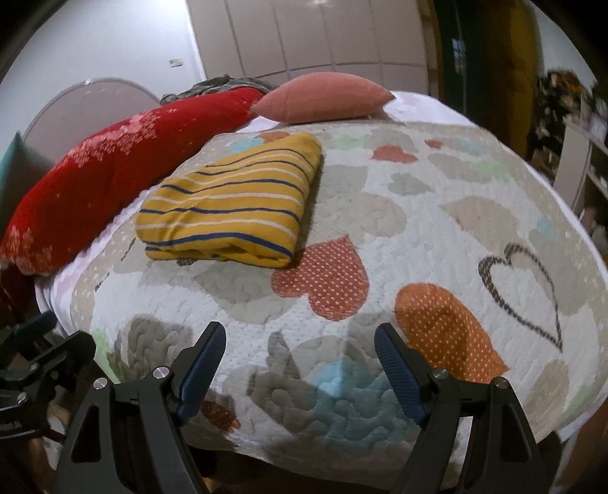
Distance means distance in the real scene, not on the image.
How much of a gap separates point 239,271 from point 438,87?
2996 millimetres

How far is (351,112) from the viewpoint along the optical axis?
1.857ft

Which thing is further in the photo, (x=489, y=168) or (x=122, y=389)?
(x=489, y=168)

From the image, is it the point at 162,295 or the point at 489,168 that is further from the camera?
the point at 489,168

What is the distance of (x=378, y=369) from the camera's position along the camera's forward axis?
14.6cm

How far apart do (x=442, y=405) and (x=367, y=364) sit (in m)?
0.098

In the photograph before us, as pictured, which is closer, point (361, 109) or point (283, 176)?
point (283, 176)

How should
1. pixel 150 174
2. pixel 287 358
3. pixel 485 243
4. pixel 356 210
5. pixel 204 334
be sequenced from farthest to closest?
pixel 150 174
pixel 356 210
pixel 485 243
pixel 287 358
pixel 204 334

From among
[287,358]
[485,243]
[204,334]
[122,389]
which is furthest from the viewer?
[485,243]

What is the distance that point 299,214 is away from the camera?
23.2cm

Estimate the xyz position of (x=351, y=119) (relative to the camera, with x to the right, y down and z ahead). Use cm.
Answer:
(15.6, -42.9, 60.1)

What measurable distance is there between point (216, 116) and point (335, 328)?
0.802 m

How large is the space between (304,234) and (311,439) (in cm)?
19.8

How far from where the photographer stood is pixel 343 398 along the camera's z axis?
14.2 centimetres

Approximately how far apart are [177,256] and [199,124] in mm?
556

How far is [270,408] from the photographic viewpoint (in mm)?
147

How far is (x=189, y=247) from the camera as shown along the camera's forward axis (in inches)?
8.65

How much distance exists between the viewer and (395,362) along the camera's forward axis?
0.291ft

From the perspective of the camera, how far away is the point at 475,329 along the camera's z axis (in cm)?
14.2

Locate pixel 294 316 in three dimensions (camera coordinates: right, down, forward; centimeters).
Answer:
(-0.4, 4.3, 18.1)

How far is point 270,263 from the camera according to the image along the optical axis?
216 millimetres

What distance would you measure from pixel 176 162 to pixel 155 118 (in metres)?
0.154

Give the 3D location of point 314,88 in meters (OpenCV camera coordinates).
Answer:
(0.041, -0.502, 0.542)
